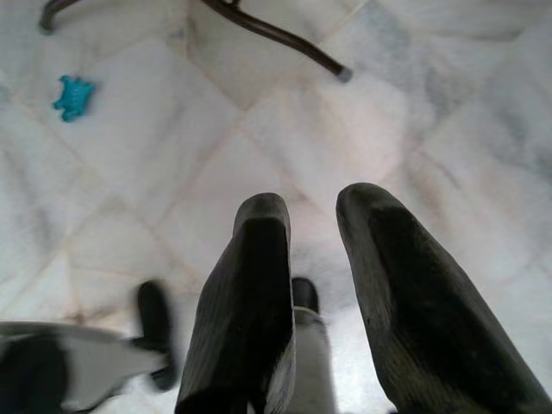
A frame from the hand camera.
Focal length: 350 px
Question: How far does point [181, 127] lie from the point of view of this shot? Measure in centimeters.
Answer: 66.9 centimeters

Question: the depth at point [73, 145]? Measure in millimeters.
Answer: 684 millimeters

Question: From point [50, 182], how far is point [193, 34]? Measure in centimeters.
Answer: 40.8 centimeters

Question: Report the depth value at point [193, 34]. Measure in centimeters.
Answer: 68.3 centimeters

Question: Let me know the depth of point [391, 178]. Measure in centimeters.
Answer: 63.5 centimeters

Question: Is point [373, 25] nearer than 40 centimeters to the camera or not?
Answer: Nope

